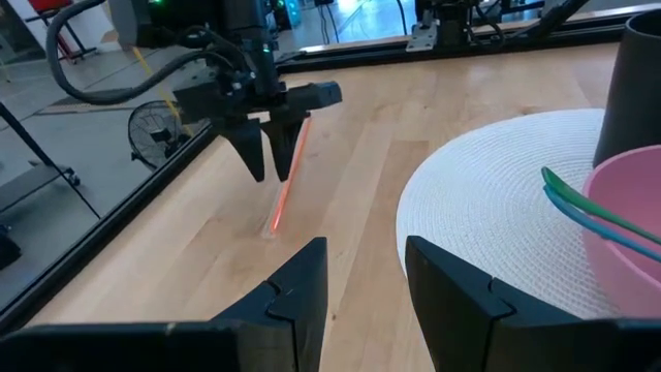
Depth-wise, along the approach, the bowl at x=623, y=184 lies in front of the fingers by 12 centimeters.
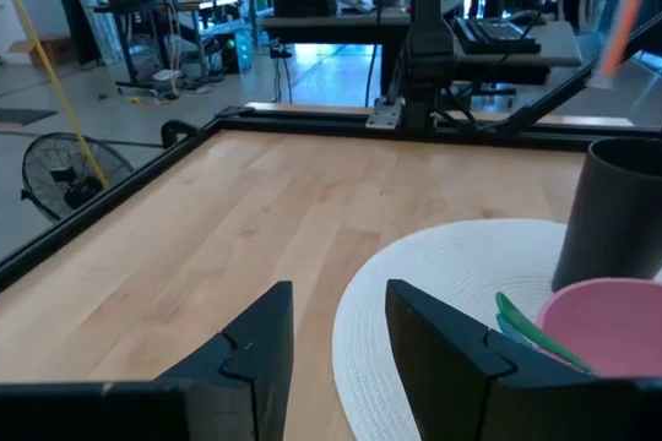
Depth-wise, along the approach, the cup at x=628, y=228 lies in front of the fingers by 16 centimeters.
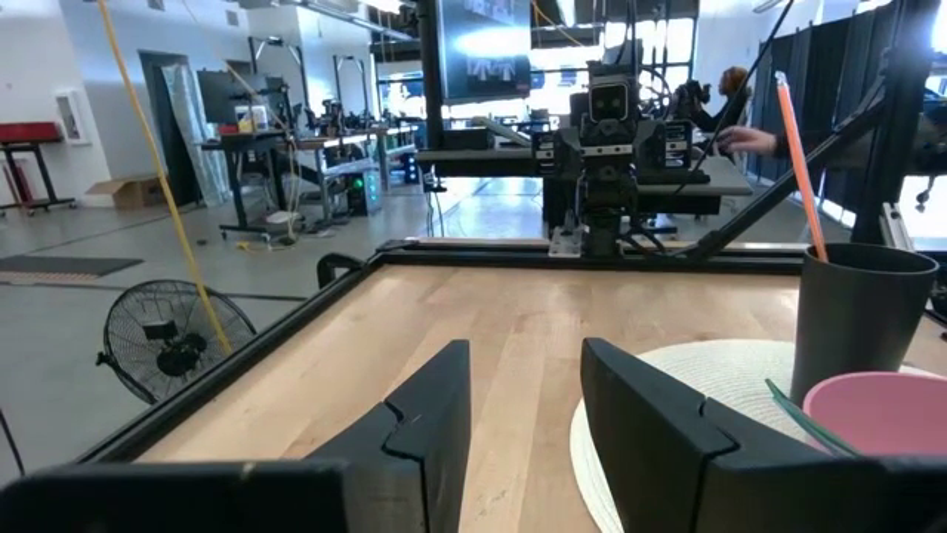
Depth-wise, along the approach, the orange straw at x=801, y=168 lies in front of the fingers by 28 centimeters.
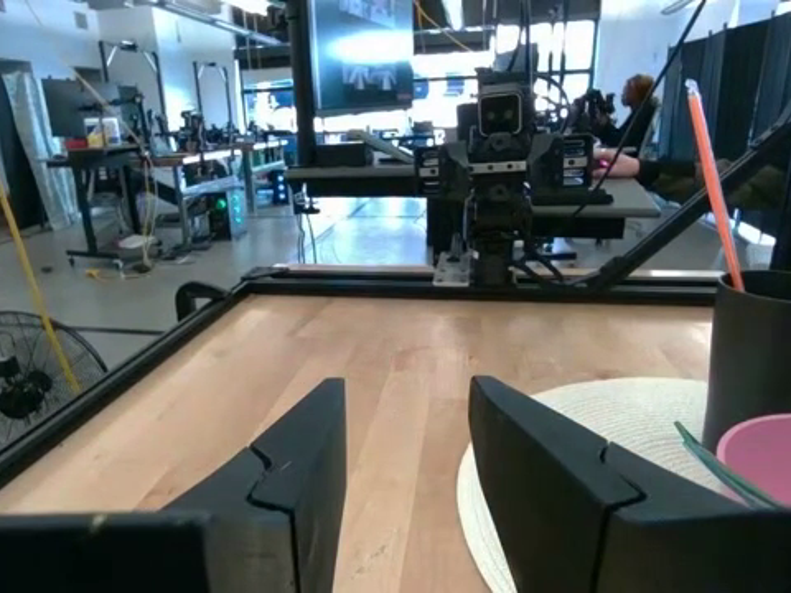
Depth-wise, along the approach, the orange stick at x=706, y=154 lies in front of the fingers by 29 centimeters.
